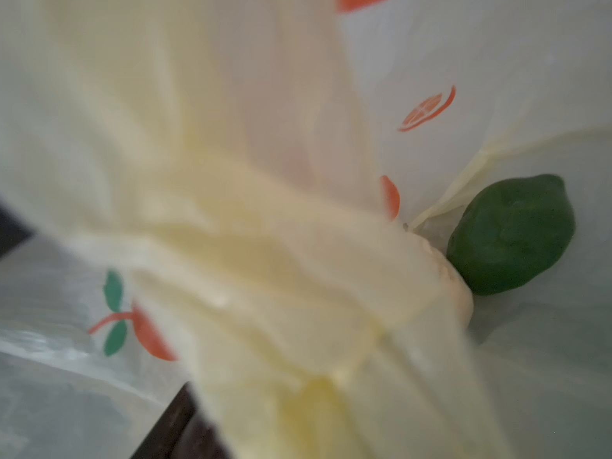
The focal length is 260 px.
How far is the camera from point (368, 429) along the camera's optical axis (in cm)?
8.0

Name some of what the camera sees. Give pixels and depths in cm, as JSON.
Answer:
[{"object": "green fruit", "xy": [512, 235], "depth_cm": 17.8}]

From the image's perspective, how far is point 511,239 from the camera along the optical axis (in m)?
0.178

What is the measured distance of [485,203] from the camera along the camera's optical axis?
18.9cm

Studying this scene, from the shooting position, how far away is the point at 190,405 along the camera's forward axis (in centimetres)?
7.6

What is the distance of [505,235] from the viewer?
18.0 cm

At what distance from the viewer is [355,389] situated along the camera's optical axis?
131mm

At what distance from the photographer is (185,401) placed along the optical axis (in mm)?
77

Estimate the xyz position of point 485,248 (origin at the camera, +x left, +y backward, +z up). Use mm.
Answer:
(-118, -184, -12)

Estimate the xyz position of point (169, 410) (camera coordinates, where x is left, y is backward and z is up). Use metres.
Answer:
(0.041, -0.073, -0.050)

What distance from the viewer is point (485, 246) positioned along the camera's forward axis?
0.605ft

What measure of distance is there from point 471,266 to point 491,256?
0.014 meters
